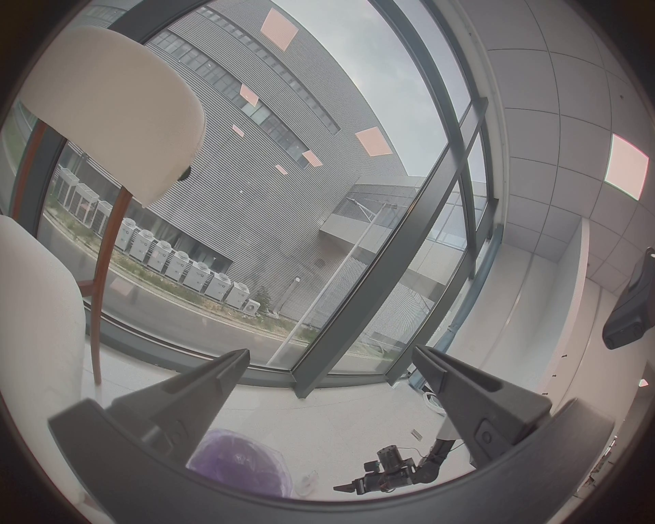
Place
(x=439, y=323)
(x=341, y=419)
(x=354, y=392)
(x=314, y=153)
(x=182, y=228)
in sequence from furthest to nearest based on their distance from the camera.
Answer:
(x=439, y=323)
(x=354, y=392)
(x=341, y=419)
(x=314, y=153)
(x=182, y=228)

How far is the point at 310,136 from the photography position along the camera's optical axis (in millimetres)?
588

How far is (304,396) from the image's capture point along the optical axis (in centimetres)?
83.3

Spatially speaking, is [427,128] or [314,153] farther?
[427,128]

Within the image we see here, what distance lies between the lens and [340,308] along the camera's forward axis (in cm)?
94.8

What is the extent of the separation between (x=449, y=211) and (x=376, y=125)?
3.384 feet

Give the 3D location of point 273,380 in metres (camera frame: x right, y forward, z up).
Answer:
(-0.277, 0.779, -0.605)

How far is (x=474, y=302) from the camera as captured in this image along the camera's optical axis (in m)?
2.277

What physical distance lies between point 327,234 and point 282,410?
0.869 metres

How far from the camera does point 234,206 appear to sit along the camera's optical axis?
21.54 inches

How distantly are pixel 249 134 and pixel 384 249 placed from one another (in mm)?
842

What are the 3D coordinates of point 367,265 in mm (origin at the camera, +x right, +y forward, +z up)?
(227, 973, -18)

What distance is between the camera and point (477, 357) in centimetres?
210.1

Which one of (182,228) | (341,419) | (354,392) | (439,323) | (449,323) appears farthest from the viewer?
(449,323)

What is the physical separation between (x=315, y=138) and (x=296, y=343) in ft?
3.181

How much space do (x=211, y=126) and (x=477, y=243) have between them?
2851mm

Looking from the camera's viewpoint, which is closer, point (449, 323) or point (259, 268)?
point (259, 268)

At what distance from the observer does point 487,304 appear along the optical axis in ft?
7.786

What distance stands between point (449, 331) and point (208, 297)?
307.2cm

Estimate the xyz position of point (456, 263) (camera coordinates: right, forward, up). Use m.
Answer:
(1.576, 1.861, -0.015)

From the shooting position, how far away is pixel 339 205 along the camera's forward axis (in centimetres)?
76.4

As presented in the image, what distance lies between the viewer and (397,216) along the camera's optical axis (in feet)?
3.205
